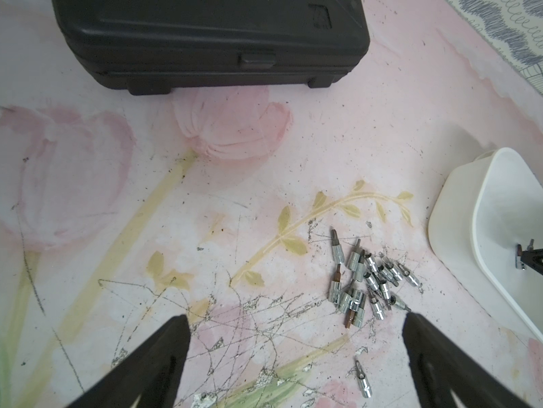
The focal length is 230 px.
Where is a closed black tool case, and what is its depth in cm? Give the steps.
Location: (210, 43)
Opposite edges: (69, 47), (368, 47)
Span in the image = 368 - 69 = 299 px
True span: about 22.1 cm
Distance = focal length * true span / span in the image = 230 * 22.1 / 299 = 17.0 cm
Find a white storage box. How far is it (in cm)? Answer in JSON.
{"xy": [503, 211], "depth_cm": 36.2}
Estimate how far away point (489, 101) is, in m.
0.405
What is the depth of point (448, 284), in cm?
31.4
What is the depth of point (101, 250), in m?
0.168
